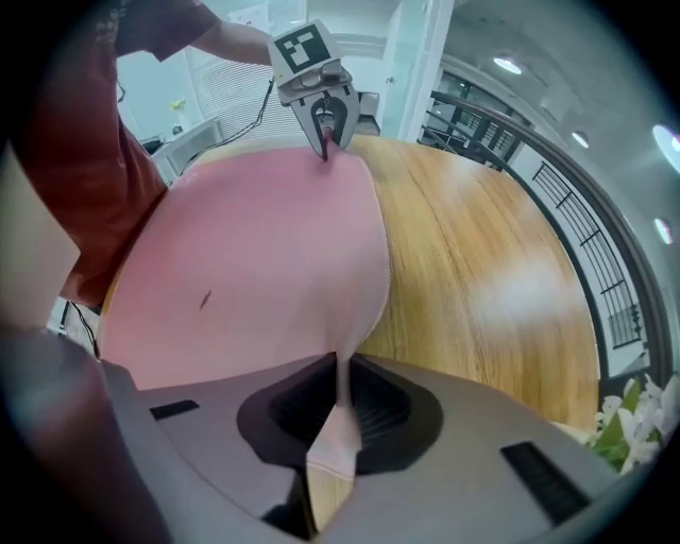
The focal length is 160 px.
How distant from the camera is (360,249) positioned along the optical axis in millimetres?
155

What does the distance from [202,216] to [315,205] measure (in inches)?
5.96

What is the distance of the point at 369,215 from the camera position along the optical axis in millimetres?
176

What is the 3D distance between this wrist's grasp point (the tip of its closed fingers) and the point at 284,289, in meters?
0.068

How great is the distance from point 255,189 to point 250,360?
0.201 m

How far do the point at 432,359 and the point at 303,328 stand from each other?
10.9 centimetres

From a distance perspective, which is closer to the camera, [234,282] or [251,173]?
[234,282]

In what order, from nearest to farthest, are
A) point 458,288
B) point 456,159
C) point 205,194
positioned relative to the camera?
point 458,288 → point 205,194 → point 456,159

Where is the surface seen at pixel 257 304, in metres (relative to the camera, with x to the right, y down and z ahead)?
(-0.077, 0.025, 0.129)

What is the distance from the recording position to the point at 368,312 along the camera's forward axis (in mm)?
130

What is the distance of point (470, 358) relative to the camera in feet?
0.368

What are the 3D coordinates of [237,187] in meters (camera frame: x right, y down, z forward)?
(-0.151, -0.124, 0.184)

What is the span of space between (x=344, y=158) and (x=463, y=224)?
20.0 cm

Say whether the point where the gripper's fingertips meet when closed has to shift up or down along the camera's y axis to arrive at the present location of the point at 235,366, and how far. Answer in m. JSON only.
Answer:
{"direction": "down", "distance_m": 0.025}

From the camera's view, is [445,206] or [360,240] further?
[445,206]

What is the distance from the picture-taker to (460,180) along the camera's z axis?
24.9 centimetres

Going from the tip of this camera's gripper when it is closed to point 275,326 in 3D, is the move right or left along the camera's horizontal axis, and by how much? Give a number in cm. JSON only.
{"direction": "left", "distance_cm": 5.1}

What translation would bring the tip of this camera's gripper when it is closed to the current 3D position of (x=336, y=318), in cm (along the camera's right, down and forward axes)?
(0.0, -1.9, 2.0)

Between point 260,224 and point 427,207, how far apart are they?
20.9cm

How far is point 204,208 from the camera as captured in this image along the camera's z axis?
0.166 m

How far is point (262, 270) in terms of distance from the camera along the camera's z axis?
139mm

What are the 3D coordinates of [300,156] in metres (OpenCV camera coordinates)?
(-0.071, -0.188, 0.214)

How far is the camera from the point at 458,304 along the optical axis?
135mm

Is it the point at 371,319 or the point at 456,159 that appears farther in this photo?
the point at 456,159

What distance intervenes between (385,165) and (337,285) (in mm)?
237

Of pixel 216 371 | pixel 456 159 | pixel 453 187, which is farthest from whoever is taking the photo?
pixel 456 159

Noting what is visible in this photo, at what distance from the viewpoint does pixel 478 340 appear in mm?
120
